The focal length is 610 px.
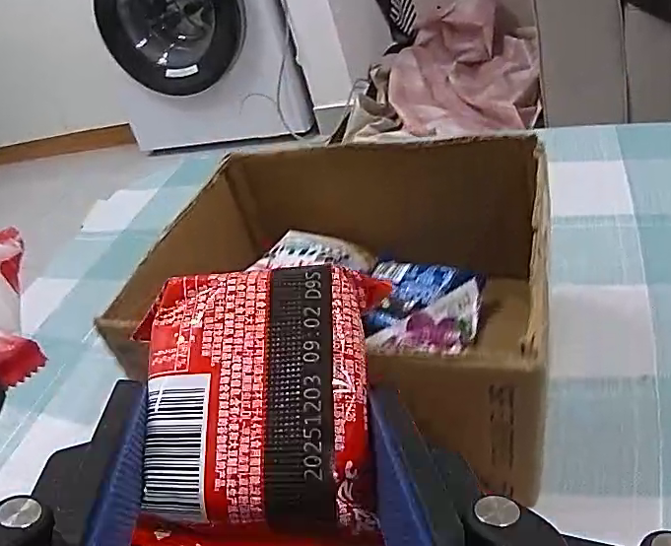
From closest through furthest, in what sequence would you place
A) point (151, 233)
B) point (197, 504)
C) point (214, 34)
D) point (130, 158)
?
point (197, 504), point (151, 233), point (214, 34), point (130, 158)

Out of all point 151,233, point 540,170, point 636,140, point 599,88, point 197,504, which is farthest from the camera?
point 599,88

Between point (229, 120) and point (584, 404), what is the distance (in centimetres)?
191.3

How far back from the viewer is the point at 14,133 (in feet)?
7.68

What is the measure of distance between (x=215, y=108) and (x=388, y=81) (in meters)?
0.61

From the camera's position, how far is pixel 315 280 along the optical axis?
0.421 feet

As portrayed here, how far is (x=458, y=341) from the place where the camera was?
0.925 feet

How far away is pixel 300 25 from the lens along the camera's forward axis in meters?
1.81

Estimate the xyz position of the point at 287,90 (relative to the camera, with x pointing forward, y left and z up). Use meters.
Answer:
(1.922, 0.150, 0.599)

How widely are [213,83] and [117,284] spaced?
1506 mm

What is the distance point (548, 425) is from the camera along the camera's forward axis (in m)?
0.29

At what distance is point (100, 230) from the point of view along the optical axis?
598 mm

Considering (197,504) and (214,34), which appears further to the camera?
(214,34)

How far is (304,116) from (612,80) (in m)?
1.02

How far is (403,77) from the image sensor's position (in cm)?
193.9

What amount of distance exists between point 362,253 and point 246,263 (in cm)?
7.6

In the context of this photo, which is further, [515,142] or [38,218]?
[38,218]

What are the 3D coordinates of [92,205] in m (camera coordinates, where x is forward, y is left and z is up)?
(1.907, 0.813, 0.225)

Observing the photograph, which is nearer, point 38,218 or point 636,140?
point 636,140

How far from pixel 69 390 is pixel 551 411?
1.073 feet

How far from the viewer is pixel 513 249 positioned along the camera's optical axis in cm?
35.8

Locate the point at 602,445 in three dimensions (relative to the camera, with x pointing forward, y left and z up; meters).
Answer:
(0.274, -0.136, -0.086)

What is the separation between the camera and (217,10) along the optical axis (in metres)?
1.71
